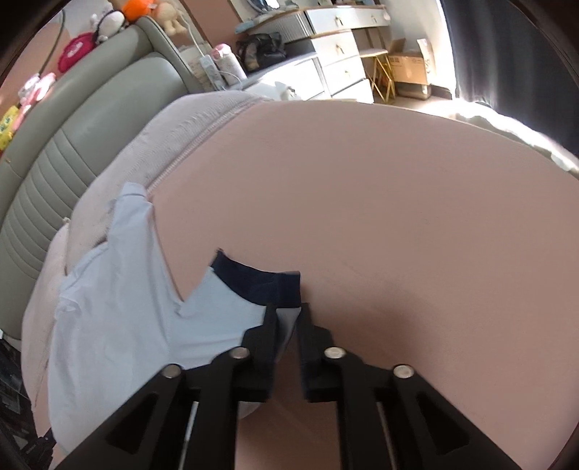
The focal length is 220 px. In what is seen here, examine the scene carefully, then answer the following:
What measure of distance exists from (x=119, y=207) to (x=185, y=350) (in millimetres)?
286

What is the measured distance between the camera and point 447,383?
82 mm

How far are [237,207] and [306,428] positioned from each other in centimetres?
20.5

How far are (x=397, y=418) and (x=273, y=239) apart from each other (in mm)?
155

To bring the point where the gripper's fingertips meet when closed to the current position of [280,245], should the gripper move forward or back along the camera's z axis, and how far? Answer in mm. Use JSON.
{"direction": "forward", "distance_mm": 47}

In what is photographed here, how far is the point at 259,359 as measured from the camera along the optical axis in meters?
0.078

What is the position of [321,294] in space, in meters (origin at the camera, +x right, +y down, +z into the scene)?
(0.020, 0.028, 0.142)

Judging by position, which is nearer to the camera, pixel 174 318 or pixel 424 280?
pixel 424 280

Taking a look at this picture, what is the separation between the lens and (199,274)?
0.194 metres

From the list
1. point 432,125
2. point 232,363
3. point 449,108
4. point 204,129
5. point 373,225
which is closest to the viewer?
point 232,363

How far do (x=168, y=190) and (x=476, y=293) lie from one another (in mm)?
419

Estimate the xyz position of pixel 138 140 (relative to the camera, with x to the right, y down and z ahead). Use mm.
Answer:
(-466, -343, 511)

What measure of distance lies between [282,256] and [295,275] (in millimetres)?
26

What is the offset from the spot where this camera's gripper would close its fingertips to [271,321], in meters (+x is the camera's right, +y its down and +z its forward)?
(-0.010, -0.003, -0.028)

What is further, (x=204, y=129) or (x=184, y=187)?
(x=204, y=129)

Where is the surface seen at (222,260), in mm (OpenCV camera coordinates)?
(-56, 8, 181)

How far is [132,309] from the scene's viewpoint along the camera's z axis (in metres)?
0.197

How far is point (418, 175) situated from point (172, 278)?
0.841 ft

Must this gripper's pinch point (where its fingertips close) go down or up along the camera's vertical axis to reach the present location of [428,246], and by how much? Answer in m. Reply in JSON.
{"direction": "up", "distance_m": 0.040}

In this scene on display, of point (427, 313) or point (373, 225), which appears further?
point (373, 225)

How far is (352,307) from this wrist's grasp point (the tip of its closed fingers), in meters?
0.037

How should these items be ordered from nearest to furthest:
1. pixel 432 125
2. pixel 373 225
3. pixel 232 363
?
pixel 232 363
pixel 373 225
pixel 432 125

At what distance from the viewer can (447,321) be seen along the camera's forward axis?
0.101 metres

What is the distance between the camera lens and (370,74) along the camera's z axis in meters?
0.987

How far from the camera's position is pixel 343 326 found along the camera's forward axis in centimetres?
12.5

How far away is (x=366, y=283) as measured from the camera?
13.4cm

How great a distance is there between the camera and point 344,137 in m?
0.231
